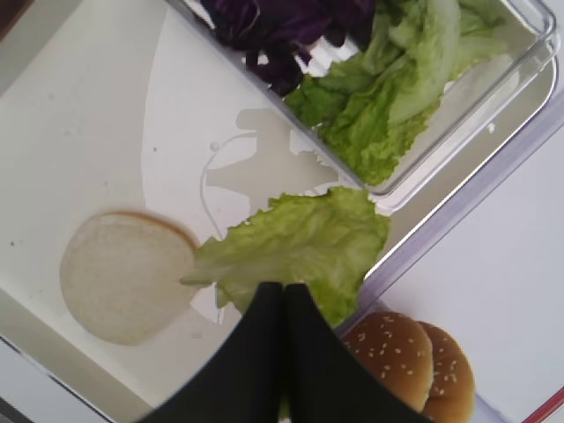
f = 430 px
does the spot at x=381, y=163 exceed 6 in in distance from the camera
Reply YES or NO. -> YES
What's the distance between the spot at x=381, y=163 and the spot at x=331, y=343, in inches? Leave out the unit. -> 6.9
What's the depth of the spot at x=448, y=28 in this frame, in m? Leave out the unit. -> 0.244
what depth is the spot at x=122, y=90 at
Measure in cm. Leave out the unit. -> 27.3
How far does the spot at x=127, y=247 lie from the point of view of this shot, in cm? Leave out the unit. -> 27.6
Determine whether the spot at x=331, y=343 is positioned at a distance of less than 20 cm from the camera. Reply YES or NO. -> YES
